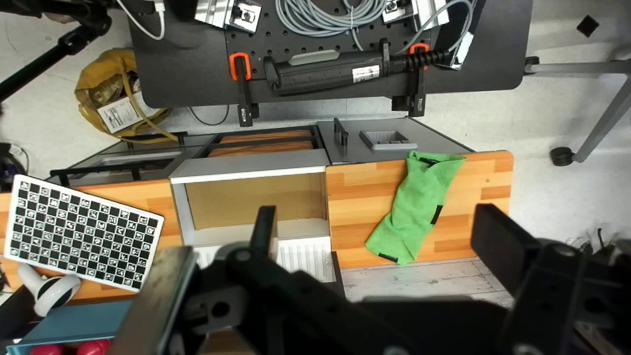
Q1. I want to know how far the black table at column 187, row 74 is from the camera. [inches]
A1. ~28.1 inches

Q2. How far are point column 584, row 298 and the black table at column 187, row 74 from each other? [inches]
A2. ~28.8 inches

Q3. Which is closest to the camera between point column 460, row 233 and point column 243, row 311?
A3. Point column 243, row 311

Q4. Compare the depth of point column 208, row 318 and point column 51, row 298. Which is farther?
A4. Point column 51, row 298

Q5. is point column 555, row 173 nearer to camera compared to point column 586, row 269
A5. No

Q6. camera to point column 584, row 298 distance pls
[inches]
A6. ~4.2 inches

